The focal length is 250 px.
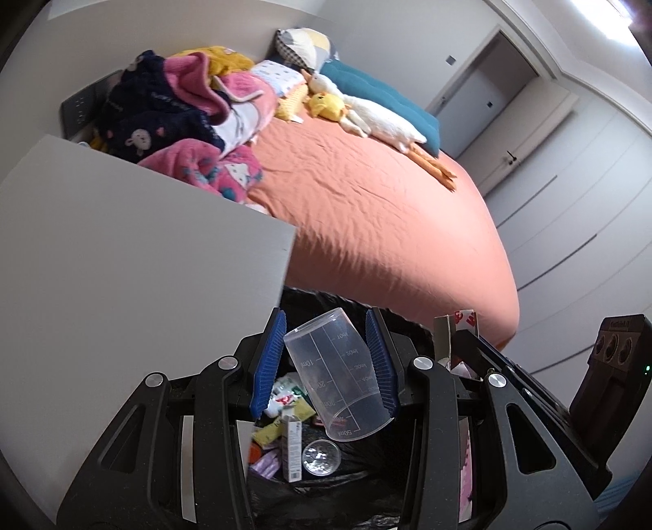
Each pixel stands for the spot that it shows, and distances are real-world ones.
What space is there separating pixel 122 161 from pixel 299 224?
1.736ft

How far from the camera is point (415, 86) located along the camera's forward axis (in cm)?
209.2

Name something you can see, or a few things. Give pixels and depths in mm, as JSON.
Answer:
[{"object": "grey worktop", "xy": [122, 261], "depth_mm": 186}, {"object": "cup", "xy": [340, 377], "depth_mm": 98}]

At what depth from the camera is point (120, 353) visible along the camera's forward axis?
0.148m

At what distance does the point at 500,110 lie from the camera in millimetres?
2841

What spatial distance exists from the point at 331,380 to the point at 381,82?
204.4 centimetres

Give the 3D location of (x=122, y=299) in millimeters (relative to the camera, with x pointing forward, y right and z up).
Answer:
(171, -186, -36)

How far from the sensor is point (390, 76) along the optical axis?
2.045 metres

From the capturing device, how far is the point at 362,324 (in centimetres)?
41.5

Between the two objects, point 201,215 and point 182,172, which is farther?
point 182,172

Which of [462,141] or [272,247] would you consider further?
[462,141]

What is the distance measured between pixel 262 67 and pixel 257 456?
1.548 m

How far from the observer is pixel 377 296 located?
885 mm

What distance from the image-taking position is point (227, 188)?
0.512 meters

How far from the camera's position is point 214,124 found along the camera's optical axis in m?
0.402

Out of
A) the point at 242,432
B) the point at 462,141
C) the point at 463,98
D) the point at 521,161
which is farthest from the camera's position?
the point at 462,141

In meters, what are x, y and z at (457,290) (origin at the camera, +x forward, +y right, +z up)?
(0.930, 0.537, -0.123)

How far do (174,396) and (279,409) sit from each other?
42.4 cm
